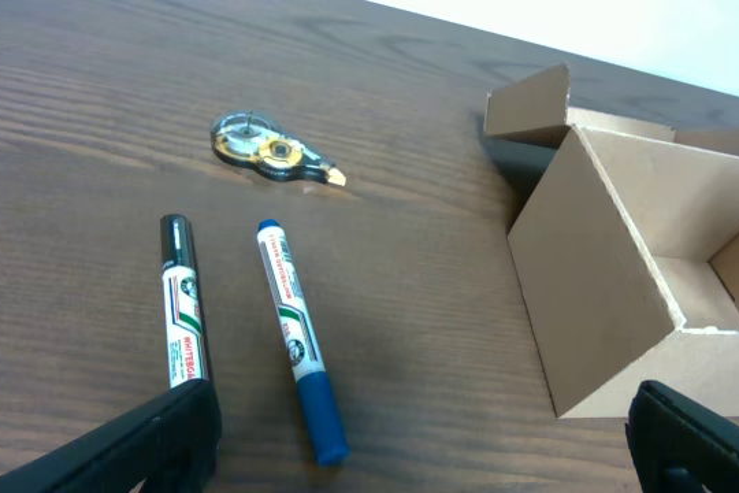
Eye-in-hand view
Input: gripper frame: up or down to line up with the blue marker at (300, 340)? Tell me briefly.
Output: Go down.
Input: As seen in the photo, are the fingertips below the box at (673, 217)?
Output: Yes.
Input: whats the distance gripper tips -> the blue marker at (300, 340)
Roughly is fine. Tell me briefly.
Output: Roughly 13 centimetres.
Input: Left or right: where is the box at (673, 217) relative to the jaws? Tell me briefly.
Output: It's right for the box.
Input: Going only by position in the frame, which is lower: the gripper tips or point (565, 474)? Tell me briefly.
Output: In the frame, point (565, 474) appears lower than the gripper tips.
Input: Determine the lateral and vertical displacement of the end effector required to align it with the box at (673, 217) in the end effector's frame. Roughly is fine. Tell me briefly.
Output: Go 18 centimetres right and 5 centimetres down.
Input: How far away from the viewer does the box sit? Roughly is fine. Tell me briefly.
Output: It's 31 centimetres away.
